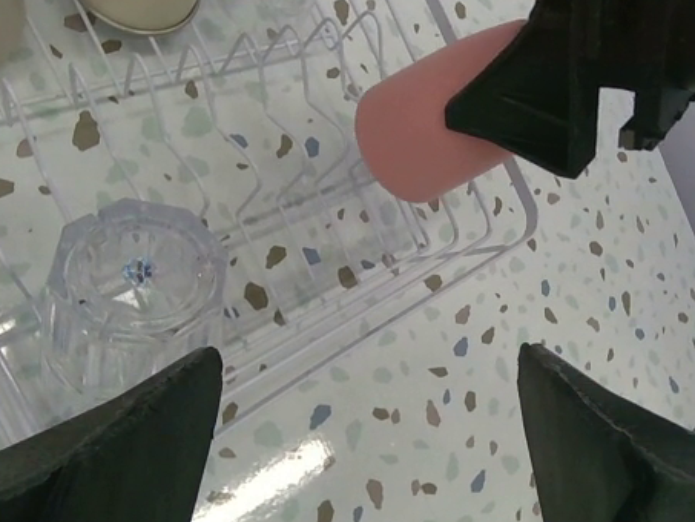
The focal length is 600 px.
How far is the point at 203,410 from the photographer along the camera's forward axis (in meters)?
0.135

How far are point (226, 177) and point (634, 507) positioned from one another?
1.166 ft

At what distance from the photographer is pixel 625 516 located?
78 millimetres

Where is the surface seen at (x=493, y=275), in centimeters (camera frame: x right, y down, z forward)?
(12.6, 1.3, 50.7)

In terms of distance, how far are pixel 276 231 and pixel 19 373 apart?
0.169 meters

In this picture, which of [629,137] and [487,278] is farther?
[487,278]

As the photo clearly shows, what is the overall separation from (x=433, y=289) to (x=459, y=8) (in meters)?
0.281

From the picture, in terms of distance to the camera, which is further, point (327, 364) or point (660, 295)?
point (660, 295)

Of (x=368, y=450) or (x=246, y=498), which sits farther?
(x=368, y=450)

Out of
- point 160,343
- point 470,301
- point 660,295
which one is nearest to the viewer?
point 160,343

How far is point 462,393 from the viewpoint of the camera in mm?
462

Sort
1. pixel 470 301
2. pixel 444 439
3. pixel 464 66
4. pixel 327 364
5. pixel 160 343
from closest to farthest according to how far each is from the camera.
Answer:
pixel 160 343 → pixel 464 66 → pixel 327 364 → pixel 444 439 → pixel 470 301

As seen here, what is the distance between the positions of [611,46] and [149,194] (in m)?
0.271

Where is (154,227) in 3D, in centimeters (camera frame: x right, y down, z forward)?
(-7.8, -1.3, 25.1)

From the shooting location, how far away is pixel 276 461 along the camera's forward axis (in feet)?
1.233

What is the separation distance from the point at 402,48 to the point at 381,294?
219 mm

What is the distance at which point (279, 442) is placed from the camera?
0.380 meters

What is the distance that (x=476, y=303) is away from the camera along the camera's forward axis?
0.489m

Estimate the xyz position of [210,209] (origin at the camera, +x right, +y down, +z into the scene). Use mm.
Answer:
(-86, -33, 390)

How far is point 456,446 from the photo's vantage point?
0.448m

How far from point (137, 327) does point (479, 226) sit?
347 millimetres

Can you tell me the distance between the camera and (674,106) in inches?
9.07

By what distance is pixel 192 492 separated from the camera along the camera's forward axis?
0.424 feet
